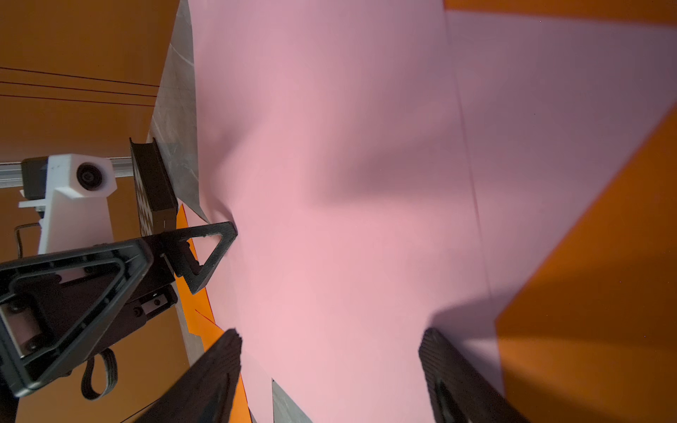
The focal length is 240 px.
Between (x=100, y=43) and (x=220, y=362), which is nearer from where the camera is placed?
(x=220, y=362)

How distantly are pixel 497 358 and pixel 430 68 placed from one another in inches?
3.86

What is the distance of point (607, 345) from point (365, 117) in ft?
0.333

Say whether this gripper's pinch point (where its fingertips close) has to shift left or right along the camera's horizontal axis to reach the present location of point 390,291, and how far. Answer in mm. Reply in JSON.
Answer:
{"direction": "right", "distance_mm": 28}

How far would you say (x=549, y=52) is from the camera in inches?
2.44

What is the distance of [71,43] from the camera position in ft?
0.925

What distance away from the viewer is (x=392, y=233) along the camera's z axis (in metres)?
0.106

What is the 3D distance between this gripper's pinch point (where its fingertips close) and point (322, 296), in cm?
5.4

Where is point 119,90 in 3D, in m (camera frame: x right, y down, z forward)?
(-0.344, -0.175, 0.384)

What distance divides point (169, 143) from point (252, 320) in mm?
300

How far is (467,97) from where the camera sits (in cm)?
7.7

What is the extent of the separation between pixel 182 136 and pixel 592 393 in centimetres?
40.0

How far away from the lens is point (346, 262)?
0.427ft

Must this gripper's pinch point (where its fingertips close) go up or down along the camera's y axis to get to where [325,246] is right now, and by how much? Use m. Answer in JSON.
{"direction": "up", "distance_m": 0.029}

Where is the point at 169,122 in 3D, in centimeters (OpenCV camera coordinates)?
(-24.6, -12.0, 36.1)

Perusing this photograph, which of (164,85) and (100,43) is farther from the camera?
(164,85)

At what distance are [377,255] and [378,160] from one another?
42 millimetres

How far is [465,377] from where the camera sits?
0.068m

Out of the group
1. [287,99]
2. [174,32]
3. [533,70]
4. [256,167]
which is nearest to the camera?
[533,70]

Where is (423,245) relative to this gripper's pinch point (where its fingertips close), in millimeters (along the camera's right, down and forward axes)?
(37, -36, 2)

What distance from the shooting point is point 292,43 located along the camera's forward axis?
0.127 metres

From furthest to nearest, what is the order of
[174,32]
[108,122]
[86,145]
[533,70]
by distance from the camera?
[86,145]
[108,122]
[174,32]
[533,70]

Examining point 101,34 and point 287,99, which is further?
point 101,34

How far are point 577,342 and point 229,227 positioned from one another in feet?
0.761

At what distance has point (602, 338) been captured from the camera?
6.4cm

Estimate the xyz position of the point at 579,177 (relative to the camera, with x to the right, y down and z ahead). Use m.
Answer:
(0.065, -0.007, 0.062)

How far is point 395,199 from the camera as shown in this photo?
0.336ft
